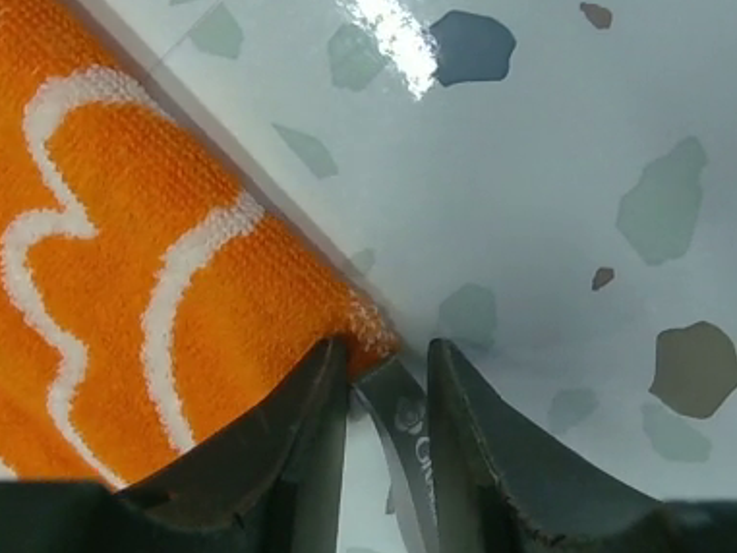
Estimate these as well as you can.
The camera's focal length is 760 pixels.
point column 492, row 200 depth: 12.9 centimeters.
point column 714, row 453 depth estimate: 14.3 centimeters.
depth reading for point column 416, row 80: 12.2 centimeters.
